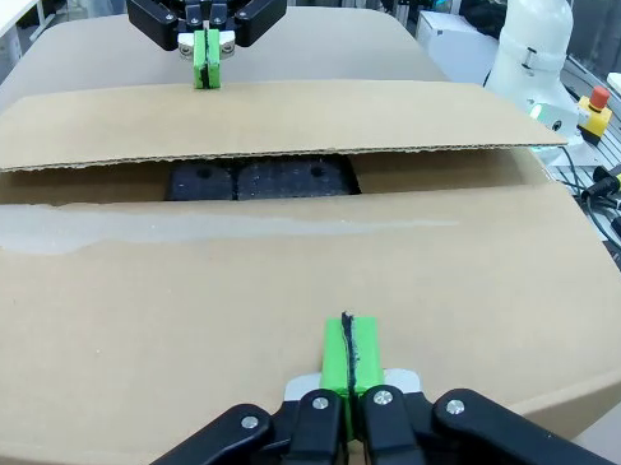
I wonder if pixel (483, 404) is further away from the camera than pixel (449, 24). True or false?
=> false
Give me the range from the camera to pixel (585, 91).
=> 105.4 inches
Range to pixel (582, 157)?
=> 27.7 inches
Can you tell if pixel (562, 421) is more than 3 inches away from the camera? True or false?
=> true
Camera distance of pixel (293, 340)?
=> 6.3 inches
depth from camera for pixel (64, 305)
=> 6.3 inches
